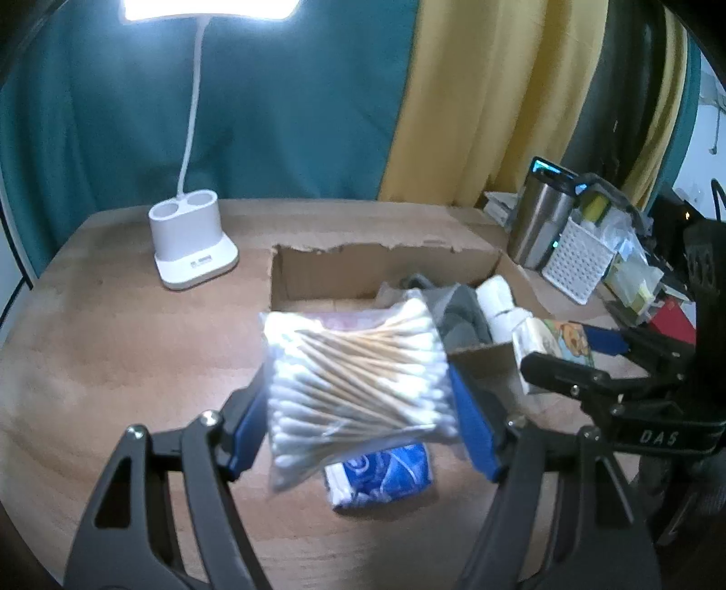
The surface at (292,59) is at a depth of 29 cm.
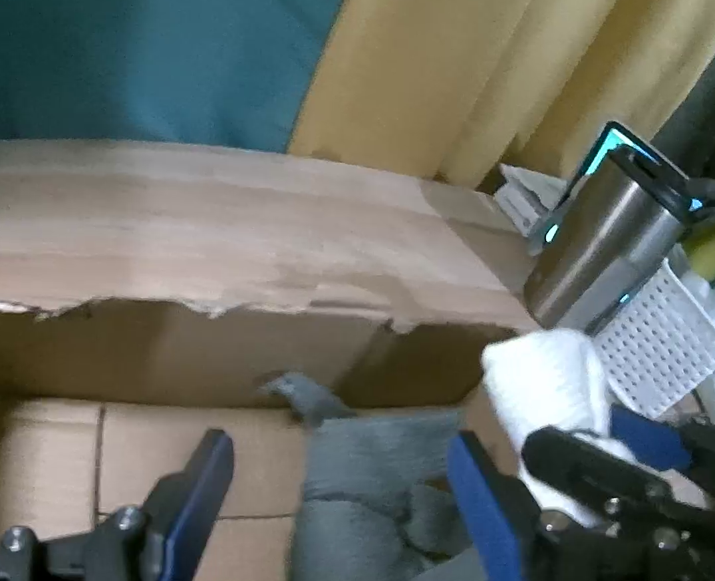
The surface at (462,278) is at a depth of 33 cm.
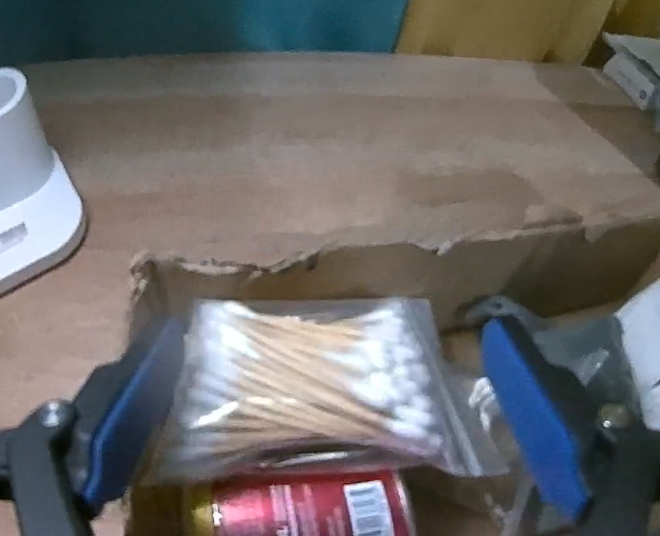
The surface at (163,352) is at a depth of 10 cm.
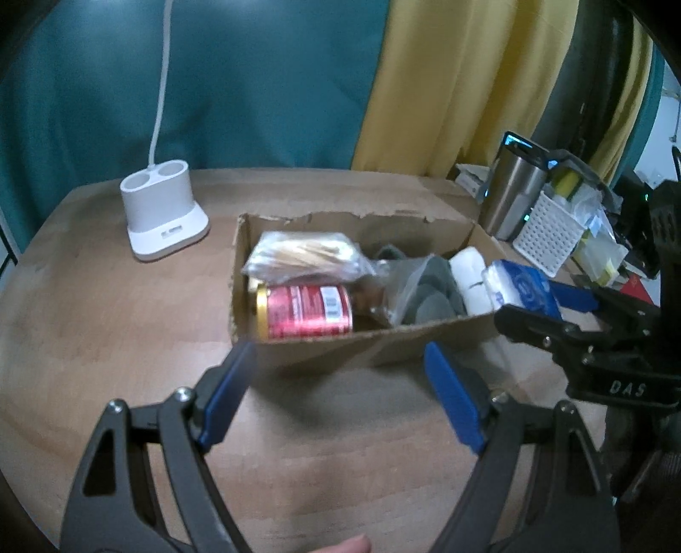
The surface at (422,431) is at a depth of 17 cm.
